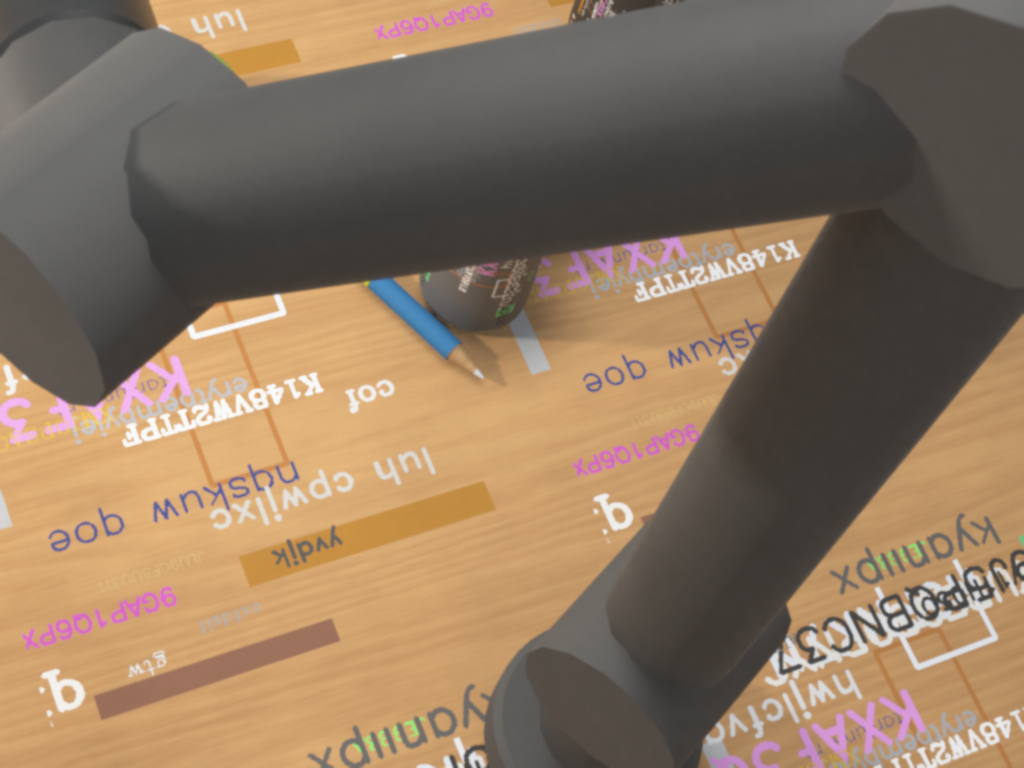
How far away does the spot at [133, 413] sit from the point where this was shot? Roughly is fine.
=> 41 inches
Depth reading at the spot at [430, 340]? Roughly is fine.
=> 43 inches
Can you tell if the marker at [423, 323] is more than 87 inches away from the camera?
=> No
